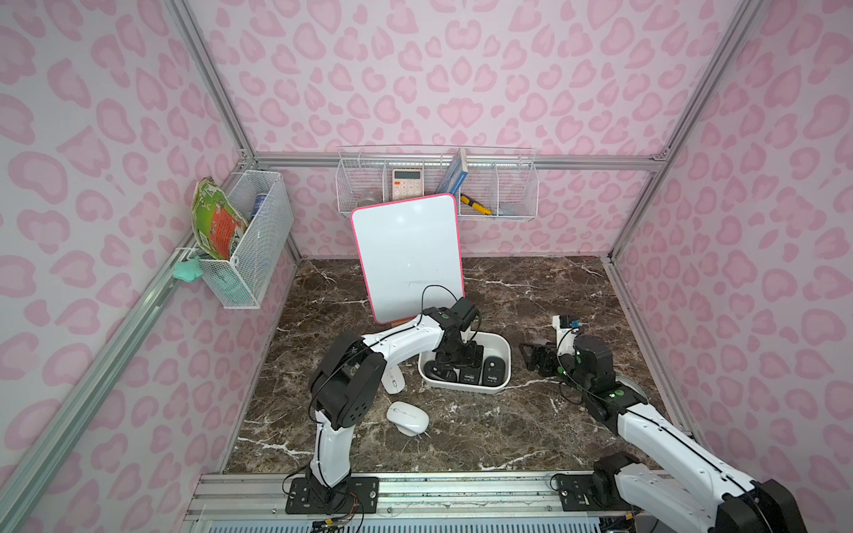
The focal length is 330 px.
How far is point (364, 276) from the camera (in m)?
0.919
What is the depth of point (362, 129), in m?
0.927
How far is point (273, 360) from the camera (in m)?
0.974
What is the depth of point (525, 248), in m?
1.258
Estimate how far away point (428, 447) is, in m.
0.817
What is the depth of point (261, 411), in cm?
87.8
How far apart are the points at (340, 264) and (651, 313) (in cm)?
107.4
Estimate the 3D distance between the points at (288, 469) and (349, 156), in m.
0.827
